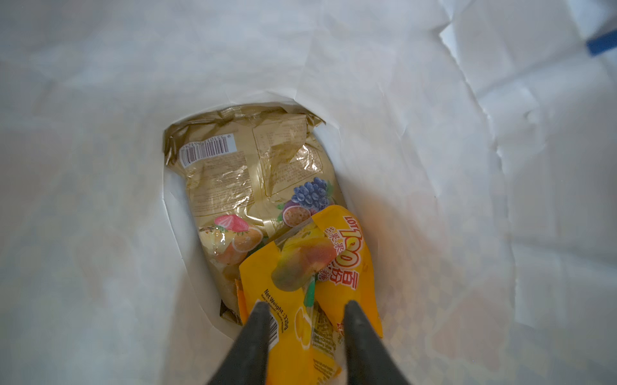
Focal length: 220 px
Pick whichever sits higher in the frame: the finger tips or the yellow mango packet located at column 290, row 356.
The finger tips.
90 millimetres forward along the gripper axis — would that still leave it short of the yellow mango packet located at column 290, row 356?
No.
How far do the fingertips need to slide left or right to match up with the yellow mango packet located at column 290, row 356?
Left: 11 millimetres.
